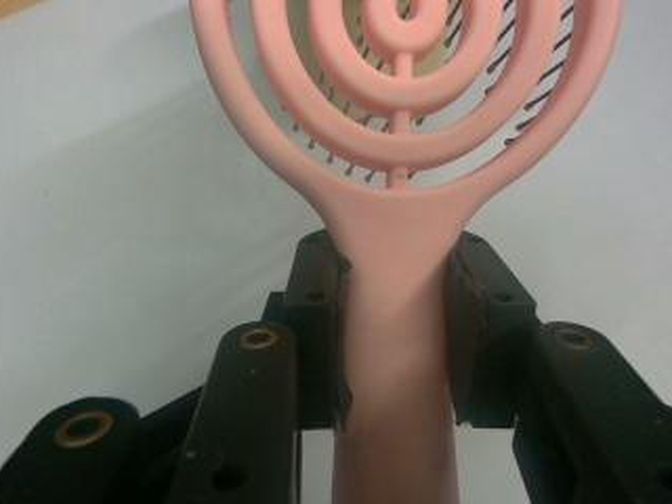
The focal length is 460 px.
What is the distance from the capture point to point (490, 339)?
0.228ft

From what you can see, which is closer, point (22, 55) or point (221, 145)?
point (221, 145)

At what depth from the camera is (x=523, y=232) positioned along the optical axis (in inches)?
8.49

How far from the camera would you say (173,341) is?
19.2cm

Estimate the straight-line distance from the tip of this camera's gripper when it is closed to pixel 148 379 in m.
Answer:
0.123

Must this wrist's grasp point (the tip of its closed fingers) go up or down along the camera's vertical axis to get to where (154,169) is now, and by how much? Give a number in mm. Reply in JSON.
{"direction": "up", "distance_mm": 49}

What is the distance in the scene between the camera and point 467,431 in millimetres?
179

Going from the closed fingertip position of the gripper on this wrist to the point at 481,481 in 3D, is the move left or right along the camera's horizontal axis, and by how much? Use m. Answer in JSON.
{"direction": "right", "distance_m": 0.044}

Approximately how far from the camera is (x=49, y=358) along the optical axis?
0.620 feet

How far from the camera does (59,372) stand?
7.34 inches

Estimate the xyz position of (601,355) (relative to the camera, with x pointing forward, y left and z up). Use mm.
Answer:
(66, -39, -15)

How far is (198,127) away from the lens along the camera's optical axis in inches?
9.36

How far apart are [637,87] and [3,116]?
1.135 feet

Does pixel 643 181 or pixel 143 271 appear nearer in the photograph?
pixel 143 271

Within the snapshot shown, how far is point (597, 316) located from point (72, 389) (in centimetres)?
22.4

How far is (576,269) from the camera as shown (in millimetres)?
208

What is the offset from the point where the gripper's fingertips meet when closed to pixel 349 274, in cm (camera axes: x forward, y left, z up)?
(-3.4, 1.0, 0.4)

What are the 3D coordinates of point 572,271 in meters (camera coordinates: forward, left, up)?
(0.208, -0.109, -0.009)

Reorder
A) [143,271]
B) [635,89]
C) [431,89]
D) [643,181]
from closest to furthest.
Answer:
[431,89]
[143,271]
[643,181]
[635,89]

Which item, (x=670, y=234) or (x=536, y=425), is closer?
(x=536, y=425)

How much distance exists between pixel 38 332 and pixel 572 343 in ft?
0.670

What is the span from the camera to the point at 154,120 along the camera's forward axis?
239 mm

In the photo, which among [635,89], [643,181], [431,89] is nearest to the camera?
[431,89]

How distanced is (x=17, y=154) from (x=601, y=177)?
295 mm

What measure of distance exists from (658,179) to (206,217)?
8.99 inches

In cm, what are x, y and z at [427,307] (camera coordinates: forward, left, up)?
(8.2, -1.7, -1.0)

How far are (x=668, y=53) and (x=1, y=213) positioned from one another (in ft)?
1.223
